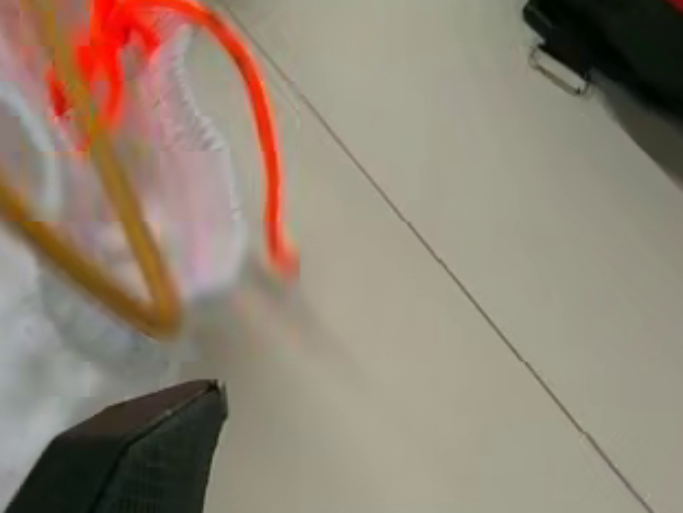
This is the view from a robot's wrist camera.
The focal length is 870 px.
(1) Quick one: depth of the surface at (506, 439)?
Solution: About 295 mm
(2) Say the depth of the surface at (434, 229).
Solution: About 345 mm
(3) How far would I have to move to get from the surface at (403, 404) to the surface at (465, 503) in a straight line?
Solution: About 38 mm
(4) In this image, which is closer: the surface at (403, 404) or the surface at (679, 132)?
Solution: The surface at (403, 404)
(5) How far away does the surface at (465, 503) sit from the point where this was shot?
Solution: About 271 mm
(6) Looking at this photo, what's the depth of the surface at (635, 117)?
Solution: About 452 mm
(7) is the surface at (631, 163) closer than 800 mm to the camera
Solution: Yes
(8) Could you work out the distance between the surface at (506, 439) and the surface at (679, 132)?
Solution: About 246 mm
